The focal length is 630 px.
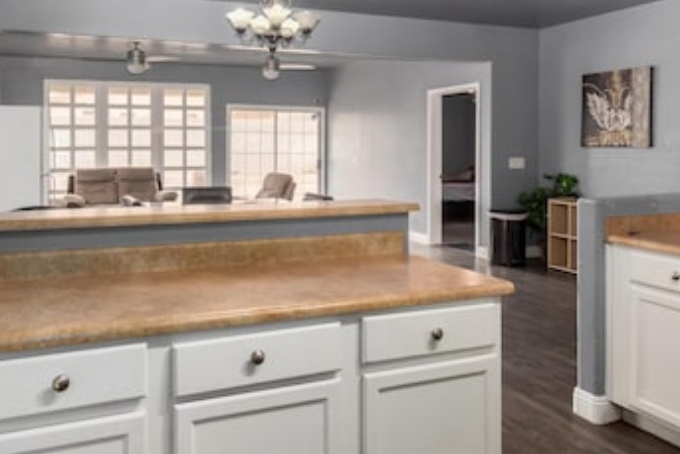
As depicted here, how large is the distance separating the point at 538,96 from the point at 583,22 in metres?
0.95

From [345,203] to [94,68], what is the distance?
720cm

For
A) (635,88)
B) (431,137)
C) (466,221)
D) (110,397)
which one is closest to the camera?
(110,397)

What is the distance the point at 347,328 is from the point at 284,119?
27.9ft

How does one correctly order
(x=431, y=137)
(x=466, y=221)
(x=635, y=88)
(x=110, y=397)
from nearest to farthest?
(x=110, y=397) → (x=635, y=88) → (x=431, y=137) → (x=466, y=221)

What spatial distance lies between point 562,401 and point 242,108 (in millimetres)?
7152

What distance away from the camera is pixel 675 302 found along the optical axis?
8.98 ft

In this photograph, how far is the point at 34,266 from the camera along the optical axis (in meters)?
1.85

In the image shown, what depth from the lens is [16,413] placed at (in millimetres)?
1333

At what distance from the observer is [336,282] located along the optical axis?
1.91m

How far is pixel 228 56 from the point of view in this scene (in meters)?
8.02

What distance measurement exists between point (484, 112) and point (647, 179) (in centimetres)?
175

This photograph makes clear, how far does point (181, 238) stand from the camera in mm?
2053

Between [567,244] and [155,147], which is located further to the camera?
[155,147]

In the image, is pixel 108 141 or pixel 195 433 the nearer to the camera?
pixel 195 433

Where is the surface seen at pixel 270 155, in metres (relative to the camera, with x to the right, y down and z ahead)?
(-1.12, -1.15, 9.85)

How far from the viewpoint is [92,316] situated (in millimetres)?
1477

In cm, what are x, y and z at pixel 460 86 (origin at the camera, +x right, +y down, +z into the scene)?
(138, -164, 729)

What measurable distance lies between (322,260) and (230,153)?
7.48m

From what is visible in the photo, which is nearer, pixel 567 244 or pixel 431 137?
pixel 567 244

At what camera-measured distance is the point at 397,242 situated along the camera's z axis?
2409mm

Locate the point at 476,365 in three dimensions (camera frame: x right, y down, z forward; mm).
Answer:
(386, 391, 1920)

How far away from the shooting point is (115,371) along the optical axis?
1434mm
